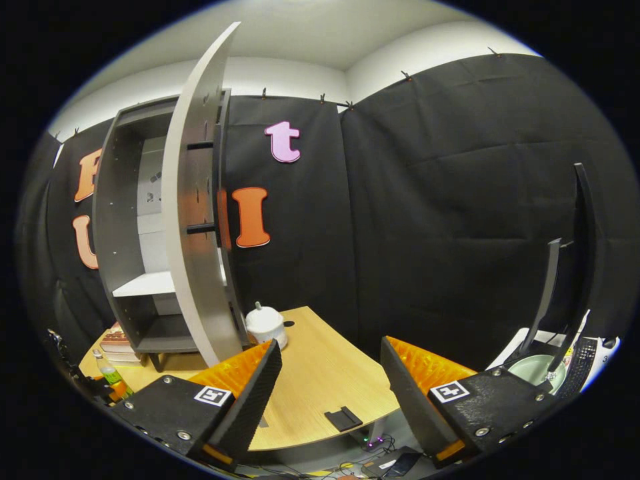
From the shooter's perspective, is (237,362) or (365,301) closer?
(237,362)

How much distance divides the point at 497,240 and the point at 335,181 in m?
0.912

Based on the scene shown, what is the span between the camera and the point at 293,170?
108.0cm

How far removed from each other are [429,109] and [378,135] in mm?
361

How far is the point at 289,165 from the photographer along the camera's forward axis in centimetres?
107.4

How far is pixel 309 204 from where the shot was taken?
1.109 metres

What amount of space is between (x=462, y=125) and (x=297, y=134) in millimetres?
884

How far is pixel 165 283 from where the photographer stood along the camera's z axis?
1.367 ft

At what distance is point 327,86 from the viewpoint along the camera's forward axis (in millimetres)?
1572

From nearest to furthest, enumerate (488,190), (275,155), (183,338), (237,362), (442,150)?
(237,362) < (183,338) < (488,190) < (442,150) < (275,155)

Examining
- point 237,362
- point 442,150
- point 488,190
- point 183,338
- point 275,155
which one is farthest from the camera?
point 275,155

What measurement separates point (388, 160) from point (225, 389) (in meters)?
1.124

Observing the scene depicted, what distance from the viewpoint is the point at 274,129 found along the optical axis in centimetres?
104.0

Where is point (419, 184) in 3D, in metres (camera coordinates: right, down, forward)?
(0.427, -0.277, 0.824)

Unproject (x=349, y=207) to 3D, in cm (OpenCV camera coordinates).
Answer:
(16.8, -21.4, 121.8)

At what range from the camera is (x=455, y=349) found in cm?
63.2

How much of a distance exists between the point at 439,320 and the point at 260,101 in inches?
64.96

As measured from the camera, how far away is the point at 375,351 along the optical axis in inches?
42.70

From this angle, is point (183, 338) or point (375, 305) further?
point (375, 305)

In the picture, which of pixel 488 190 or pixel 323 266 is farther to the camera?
pixel 323 266

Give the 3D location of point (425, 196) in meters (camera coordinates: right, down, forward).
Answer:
(0.440, -0.211, 0.801)

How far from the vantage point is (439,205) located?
0.742 metres

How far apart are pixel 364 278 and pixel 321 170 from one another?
0.738 metres
